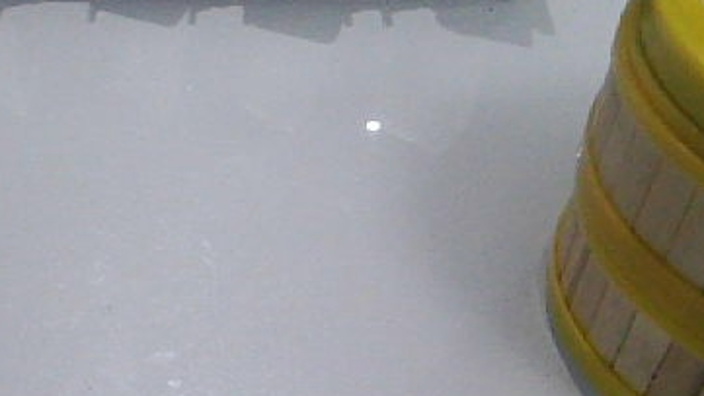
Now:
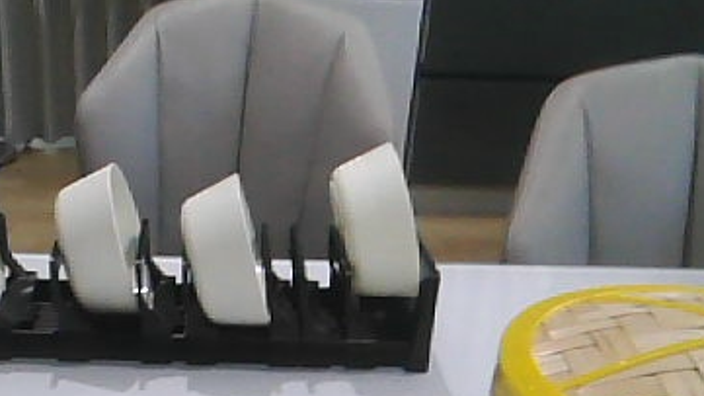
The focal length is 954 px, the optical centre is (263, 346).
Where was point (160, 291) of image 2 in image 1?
out of view
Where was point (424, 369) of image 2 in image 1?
out of view
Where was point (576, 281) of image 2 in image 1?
out of view
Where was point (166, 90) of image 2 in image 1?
out of view
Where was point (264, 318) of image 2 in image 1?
out of view
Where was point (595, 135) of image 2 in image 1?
out of view
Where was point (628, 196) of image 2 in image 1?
out of view
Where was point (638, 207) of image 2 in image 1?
out of view
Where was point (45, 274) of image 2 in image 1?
out of view
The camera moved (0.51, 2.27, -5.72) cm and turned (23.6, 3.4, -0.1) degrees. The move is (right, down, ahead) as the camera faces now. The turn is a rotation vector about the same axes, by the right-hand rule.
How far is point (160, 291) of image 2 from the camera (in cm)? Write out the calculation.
In image 1: out of view, so can't triangulate
Depth by eye ≈ 76.6 cm
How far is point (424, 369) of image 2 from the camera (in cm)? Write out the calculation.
In image 1: out of view, so can't triangulate
Depth by eye ≈ 72.1 cm
